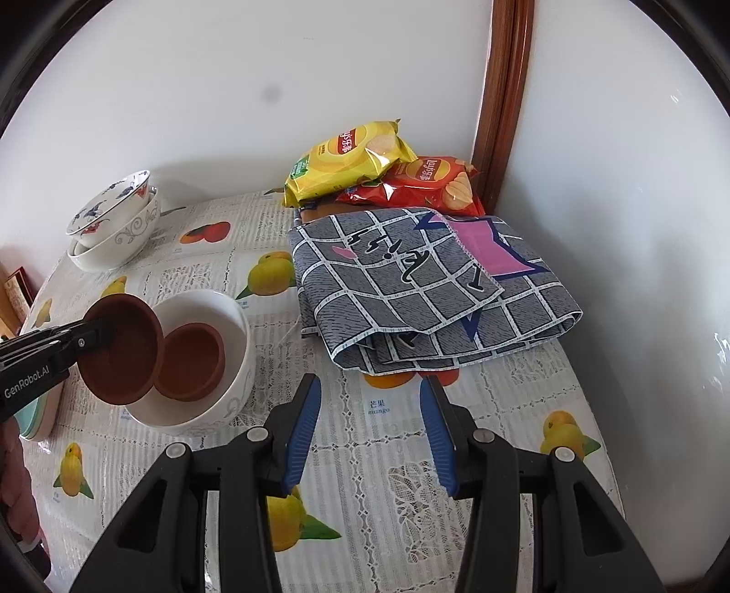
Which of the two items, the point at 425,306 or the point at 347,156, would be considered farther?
the point at 347,156

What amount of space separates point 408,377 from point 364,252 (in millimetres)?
128

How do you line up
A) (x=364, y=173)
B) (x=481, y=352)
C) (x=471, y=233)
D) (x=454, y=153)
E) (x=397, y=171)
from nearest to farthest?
1. (x=481, y=352)
2. (x=471, y=233)
3. (x=364, y=173)
4. (x=397, y=171)
5. (x=454, y=153)

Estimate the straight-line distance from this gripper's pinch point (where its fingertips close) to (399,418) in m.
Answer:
0.094

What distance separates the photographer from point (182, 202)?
0.423 m

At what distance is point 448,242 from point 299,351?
7.30 inches

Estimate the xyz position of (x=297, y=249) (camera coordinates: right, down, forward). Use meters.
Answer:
(-0.070, -0.059, 0.257)

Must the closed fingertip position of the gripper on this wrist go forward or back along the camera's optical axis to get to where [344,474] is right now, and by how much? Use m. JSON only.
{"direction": "forward", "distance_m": 0.050}

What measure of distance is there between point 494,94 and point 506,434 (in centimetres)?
52.8

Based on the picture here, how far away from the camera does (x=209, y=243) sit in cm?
33.8

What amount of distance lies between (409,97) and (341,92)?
4.67 inches

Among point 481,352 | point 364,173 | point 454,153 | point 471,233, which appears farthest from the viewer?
point 454,153

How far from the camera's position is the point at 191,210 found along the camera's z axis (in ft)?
1.326

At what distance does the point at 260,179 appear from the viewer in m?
0.439

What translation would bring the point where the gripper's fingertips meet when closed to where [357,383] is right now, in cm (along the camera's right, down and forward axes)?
(-1.2, 2.2, 9.3)

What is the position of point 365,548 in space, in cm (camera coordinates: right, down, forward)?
(-0.4, 16.3, 14.2)

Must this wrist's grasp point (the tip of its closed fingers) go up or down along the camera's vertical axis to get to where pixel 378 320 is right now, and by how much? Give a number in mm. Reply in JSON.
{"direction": "up", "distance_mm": 30}

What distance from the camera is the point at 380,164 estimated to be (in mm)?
311

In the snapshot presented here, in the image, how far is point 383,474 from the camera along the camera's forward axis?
0.179 m

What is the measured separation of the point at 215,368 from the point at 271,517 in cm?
11.9

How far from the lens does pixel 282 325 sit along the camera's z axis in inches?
10.26

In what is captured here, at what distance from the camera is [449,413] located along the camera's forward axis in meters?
0.088

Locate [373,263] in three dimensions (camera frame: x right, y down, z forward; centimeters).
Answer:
(0.2, -4.6, 27.1)

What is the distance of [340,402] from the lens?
0.214 m

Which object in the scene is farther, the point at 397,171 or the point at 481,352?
the point at 397,171

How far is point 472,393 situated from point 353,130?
36.0cm

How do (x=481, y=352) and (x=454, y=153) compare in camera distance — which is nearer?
(x=481, y=352)
